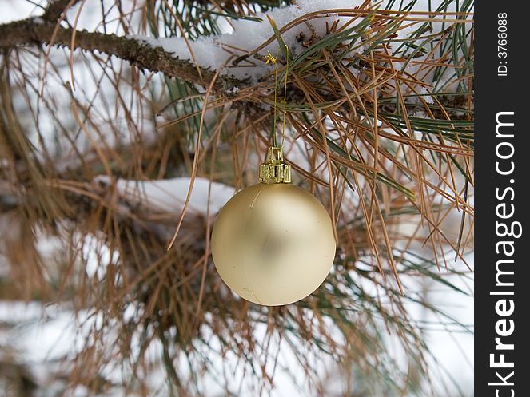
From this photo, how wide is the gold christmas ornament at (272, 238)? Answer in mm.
In reality, the gold christmas ornament at (272, 238) is 57 millimeters wide.
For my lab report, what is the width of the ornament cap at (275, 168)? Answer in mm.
The ornament cap at (275, 168) has a width of 15 millimeters.
